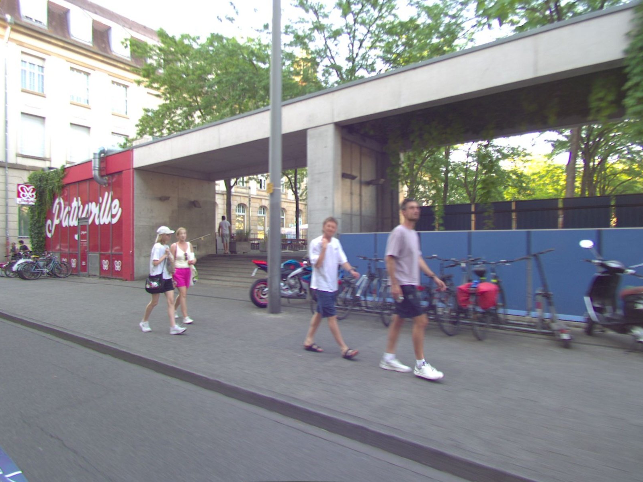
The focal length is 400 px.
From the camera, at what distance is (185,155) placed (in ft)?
42.2

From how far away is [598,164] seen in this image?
25681 millimetres

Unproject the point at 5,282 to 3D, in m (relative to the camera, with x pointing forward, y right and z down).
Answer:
(15.39, -12.66, 1.63)

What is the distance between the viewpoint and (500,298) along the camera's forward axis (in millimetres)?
5788

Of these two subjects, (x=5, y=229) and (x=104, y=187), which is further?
(x=5, y=229)

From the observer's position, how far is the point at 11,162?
28252 millimetres

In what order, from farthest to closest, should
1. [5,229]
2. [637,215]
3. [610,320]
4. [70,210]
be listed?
1. [5,229]
2. [70,210]
3. [637,215]
4. [610,320]

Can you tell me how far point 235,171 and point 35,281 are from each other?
941cm

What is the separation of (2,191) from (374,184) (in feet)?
96.0

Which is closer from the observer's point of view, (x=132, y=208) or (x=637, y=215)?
(x=637, y=215)

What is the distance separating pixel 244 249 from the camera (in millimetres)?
19515

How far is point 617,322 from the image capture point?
18.7 ft

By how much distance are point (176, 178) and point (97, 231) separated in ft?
13.7

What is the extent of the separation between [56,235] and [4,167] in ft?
45.5

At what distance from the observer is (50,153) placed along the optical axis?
3041 centimetres

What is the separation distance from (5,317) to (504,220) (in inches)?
480

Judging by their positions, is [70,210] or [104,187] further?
[70,210]

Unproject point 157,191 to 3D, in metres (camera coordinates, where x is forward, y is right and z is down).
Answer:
(15.67, -6.55, -1.92)

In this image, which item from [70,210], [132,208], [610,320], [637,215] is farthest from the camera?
[70,210]

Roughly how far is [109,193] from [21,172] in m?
18.9

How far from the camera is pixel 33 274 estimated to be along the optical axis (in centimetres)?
1652

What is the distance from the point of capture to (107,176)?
16131 mm

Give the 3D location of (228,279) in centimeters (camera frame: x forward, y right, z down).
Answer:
(1338, -313, 126)
